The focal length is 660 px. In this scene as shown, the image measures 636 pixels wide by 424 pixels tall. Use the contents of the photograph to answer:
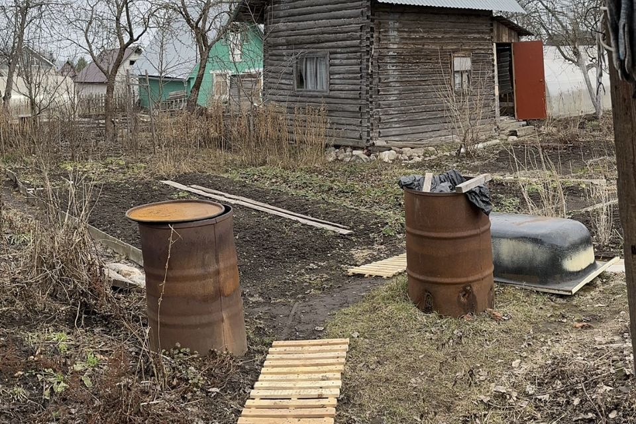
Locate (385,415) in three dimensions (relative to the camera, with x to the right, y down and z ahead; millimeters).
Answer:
(408, 1223, 3973)

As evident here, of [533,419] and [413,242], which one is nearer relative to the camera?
[533,419]

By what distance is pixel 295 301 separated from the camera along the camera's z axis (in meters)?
6.17

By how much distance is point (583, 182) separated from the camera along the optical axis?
10.8 m

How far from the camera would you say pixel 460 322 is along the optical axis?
5176mm

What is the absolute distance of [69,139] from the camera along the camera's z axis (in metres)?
14.7

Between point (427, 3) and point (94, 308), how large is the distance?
12128mm

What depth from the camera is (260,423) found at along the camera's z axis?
375 cm

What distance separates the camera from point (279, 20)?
679 inches

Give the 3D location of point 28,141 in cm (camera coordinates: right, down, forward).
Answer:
(-599, -146, 1371)

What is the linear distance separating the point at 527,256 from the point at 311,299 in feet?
6.55

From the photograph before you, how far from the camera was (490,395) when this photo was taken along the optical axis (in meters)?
4.02

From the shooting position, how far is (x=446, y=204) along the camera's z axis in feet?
16.8

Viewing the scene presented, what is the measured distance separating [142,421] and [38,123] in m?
11.6

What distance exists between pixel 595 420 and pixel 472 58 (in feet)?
49.3

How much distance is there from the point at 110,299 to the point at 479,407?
2.87m

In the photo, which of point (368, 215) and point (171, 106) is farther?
point (171, 106)

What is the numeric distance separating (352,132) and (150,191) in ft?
18.8

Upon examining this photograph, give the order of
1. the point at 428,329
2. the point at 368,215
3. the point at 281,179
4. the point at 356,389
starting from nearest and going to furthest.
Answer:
the point at 356,389 < the point at 428,329 < the point at 368,215 < the point at 281,179

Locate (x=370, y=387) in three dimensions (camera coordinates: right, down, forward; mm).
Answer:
(340, 1133, 4277)

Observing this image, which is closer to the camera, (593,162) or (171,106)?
(593,162)

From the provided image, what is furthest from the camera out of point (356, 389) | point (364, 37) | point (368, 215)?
point (364, 37)

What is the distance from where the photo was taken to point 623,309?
5.29 m
